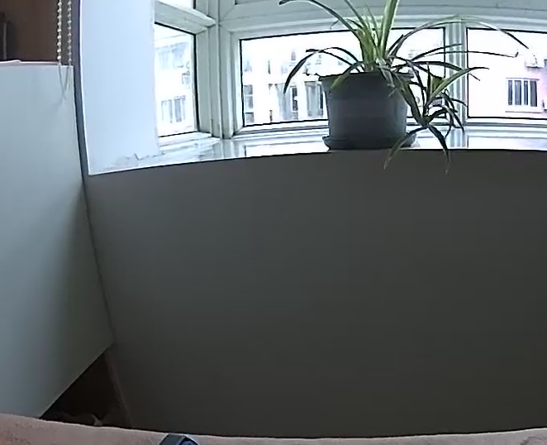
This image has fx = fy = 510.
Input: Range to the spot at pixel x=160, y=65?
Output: Approx. 1333 millimeters.
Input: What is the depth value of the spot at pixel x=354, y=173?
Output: Approx. 774 millimeters.
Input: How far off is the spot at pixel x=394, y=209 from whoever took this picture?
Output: Approx. 770 millimeters.
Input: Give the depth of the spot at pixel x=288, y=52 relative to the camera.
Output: Approx. 1550 millimeters.
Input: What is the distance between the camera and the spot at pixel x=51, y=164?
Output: Approx. 808 millimeters.
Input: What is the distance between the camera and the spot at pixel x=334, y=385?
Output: Approx. 857 millimeters.
